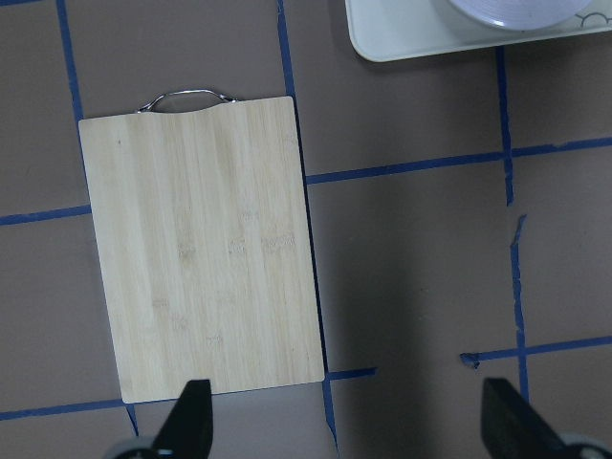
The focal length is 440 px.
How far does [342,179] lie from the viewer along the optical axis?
20.17 inches

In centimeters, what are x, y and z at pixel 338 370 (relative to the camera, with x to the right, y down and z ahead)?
(3.6, 16.8, 53.5)

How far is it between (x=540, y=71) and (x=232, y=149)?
0.358m

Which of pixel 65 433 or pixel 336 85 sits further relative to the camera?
pixel 65 433

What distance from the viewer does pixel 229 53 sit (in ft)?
1.632

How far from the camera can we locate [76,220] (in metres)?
0.513

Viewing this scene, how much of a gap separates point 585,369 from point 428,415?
0.652 feet

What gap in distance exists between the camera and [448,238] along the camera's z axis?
0.517m

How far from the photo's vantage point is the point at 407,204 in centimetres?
51.4

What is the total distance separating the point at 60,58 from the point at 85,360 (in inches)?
13.82

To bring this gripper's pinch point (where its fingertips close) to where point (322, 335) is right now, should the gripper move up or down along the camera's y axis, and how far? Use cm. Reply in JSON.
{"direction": "down", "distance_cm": 6.7}

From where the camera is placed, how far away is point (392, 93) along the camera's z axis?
503 mm

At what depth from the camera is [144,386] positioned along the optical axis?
1.718 ft

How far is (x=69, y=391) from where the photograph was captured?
1.753ft

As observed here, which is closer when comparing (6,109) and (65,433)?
(6,109)

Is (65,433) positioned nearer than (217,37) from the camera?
No

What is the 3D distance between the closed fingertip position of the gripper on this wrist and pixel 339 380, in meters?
0.397

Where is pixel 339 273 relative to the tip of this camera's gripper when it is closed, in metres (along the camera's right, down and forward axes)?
(0.025, -0.007, 0.363)

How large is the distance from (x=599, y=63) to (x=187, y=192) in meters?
0.487

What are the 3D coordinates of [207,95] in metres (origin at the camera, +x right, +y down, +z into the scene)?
(-0.114, -0.154, 0.500)

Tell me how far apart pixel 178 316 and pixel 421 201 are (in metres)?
0.311

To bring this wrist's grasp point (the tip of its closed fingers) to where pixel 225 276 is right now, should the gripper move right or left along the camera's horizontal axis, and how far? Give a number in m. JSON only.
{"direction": "left", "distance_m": 0.108}

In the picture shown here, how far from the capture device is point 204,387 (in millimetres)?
141

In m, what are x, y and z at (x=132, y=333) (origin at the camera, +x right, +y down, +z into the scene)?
(-0.205, 0.119, 0.518)

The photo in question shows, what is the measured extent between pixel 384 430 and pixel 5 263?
49.5cm
